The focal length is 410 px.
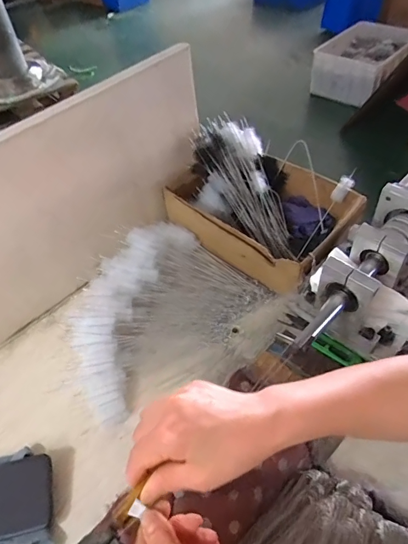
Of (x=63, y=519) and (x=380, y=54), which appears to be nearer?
(x=63, y=519)

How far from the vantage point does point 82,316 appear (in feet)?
1.80

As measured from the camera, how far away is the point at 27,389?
552mm

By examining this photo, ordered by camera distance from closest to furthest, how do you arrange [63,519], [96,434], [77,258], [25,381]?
1. [63,519]
2. [96,434]
3. [25,381]
4. [77,258]

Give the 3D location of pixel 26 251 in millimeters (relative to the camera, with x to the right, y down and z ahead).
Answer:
(-236, -27, 543)

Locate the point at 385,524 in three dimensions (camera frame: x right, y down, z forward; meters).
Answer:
(0.182, 0.252, 0.400)

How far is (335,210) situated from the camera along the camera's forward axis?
0.67m

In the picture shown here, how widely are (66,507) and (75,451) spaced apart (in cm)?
6.1

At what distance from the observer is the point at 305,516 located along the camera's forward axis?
39.1 cm

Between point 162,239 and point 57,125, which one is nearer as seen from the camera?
point 57,125

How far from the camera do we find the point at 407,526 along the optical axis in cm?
40.7

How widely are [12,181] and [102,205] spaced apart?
0.14 metres

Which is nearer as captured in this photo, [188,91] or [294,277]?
[294,277]

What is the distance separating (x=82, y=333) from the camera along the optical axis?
0.53 m

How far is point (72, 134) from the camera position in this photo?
568 millimetres

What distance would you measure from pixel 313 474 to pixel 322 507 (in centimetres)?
4.3

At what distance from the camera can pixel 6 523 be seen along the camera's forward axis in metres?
0.45

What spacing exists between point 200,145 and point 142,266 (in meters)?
0.23

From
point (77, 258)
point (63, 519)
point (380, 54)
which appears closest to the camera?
point (63, 519)

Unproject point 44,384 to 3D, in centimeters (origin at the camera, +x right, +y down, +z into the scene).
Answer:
(-21.6, 15.2, 54.8)

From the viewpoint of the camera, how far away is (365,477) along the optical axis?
453 mm

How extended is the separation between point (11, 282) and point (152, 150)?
0.974ft
